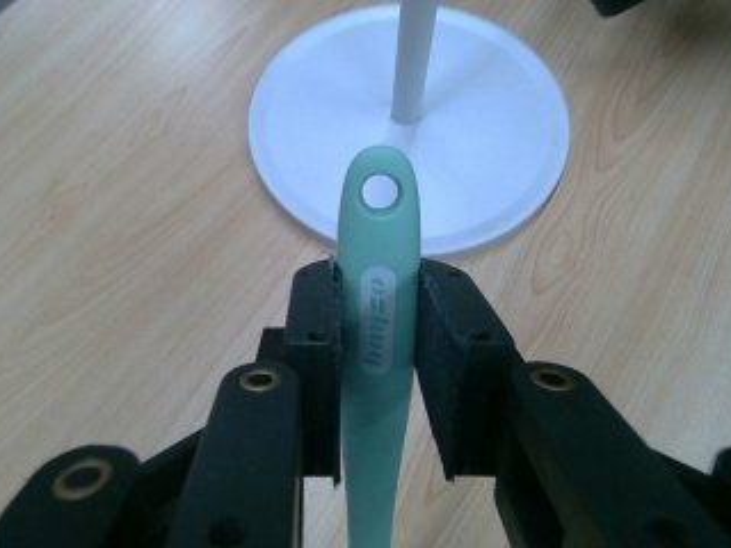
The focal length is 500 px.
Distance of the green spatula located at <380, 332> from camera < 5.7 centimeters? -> no
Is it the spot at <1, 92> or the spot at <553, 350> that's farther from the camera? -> spot at <1, 92>
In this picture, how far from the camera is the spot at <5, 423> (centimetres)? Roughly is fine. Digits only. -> 25
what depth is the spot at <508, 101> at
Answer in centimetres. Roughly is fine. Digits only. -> 34
